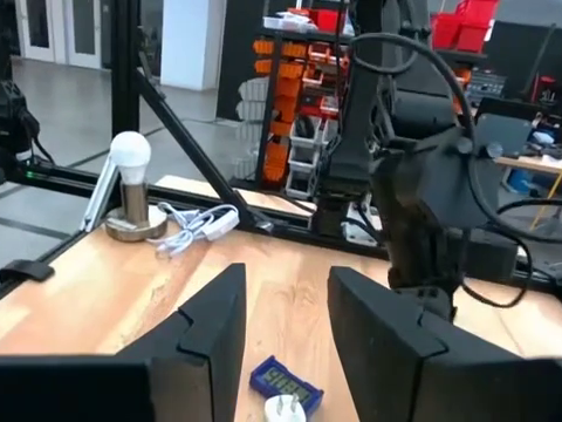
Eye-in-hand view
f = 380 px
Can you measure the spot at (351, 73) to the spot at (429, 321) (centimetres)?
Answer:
51.1 cm
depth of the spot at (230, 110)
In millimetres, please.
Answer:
4368 mm
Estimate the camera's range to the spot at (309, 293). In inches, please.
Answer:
20.3 in
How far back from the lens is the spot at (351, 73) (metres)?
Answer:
0.532 m
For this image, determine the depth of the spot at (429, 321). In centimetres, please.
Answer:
7.1 cm
